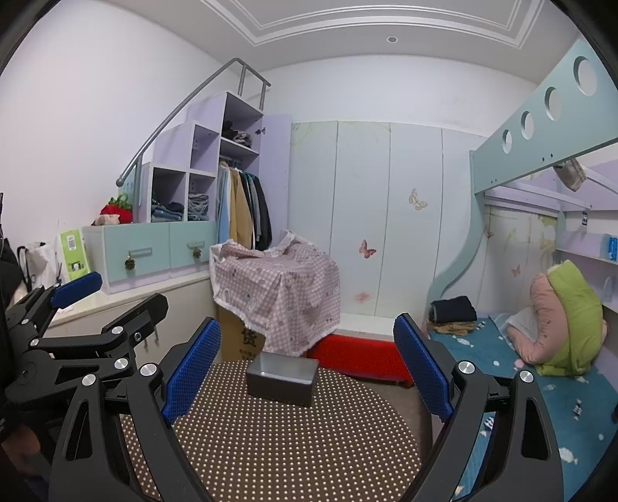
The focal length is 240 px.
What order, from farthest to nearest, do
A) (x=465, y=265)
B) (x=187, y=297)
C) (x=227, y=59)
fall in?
(x=227, y=59)
(x=465, y=265)
(x=187, y=297)

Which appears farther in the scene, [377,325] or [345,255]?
[345,255]

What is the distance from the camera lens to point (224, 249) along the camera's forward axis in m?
1.301

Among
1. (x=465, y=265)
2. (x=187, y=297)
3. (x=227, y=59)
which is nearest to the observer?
(x=187, y=297)

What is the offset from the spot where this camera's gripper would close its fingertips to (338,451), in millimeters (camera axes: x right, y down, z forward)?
(59, 299, 182)

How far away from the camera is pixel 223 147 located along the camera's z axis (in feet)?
4.903

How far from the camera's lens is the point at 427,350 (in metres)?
0.085

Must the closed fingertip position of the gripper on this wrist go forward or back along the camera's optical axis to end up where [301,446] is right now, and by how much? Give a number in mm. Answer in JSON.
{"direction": "forward", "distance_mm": 194}

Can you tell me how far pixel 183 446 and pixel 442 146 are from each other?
2016 millimetres

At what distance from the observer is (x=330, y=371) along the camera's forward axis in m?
0.566

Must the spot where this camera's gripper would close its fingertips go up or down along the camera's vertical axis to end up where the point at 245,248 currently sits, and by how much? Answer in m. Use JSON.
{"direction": "up", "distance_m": 0.093}

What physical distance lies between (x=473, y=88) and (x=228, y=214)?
2179 millimetres

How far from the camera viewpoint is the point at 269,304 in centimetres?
111.7

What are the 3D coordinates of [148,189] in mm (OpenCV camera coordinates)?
(-745, -328, 932)

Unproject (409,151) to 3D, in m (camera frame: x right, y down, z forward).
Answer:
(0.768, -0.771, 1.500)

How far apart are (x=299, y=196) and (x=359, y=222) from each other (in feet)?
1.683

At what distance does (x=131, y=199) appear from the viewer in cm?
97.3

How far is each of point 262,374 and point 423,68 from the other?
2.303 metres

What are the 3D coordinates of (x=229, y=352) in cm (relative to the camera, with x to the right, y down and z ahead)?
(-46.0, 58.4, 134.6)

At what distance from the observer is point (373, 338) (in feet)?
4.747

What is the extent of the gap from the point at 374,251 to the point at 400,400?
1071 millimetres

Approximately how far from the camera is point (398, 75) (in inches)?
56.21

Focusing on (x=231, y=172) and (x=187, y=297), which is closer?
(x=187, y=297)

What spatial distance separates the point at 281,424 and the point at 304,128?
1.942 metres

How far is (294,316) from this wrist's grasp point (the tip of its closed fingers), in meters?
1.101

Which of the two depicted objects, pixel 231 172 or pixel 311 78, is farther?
pixel 311 78

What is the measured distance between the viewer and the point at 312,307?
1357 millimetres
